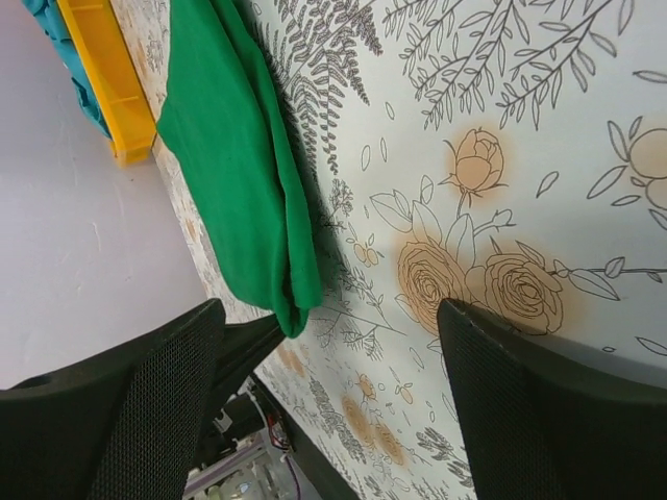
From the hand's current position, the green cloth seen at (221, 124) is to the left.
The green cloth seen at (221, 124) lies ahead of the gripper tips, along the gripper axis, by 0.121 m.
